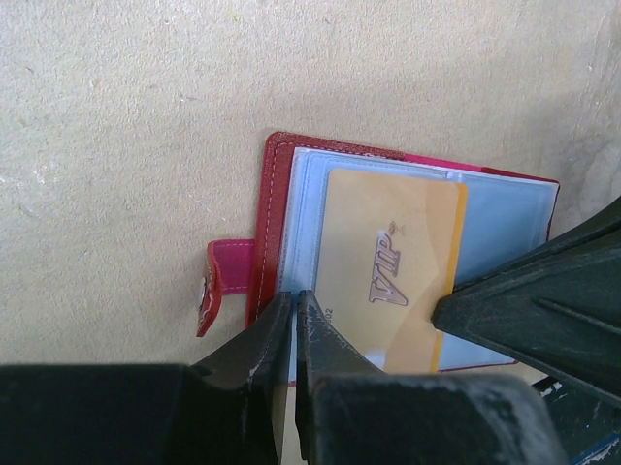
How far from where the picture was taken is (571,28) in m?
0.19

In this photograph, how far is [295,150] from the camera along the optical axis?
0.462 ft

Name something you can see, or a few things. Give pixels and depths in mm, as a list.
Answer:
- red card holder (274, 194): 142 mm
- gold VIP card (388, 272): 156 mm

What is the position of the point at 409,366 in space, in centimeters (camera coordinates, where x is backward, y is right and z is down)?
(-17.1, 4.3, 6.0)

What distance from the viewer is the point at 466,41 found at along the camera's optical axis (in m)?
0.17

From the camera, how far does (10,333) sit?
0.399 ft

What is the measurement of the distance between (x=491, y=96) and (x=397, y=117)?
0.178 ft

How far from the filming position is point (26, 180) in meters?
0.12

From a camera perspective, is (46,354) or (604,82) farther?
(604,82)

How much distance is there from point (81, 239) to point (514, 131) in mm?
197

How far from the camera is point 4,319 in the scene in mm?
120

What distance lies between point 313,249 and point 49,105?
100 mm

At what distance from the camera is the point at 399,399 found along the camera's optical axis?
0.104 ft

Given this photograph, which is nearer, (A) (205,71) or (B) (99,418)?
(B) (99,418)

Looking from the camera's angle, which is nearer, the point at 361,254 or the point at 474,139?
the point at 361,254

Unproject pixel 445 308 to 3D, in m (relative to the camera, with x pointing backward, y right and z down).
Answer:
(-0.150, 0.052, 0.029)

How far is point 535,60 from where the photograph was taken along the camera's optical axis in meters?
0.19
